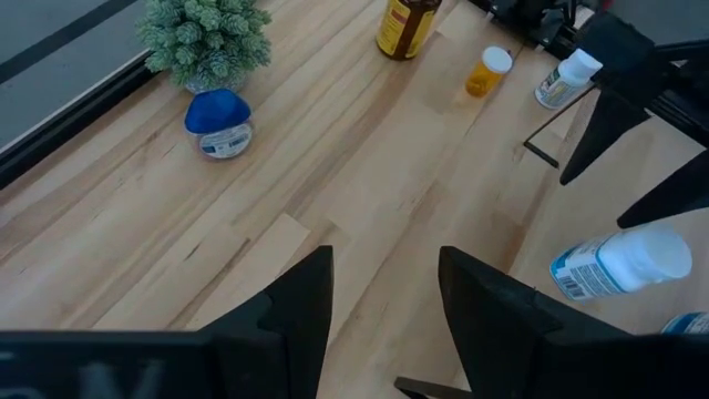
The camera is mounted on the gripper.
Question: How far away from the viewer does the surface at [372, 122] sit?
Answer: 51.9 centimetres

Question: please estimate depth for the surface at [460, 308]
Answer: 8.9 centimetres

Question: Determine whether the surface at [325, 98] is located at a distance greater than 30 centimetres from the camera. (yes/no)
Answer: yes

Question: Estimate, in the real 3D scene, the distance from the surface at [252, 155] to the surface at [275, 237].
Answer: 11.4 centimetres

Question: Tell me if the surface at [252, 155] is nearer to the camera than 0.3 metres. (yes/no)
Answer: no

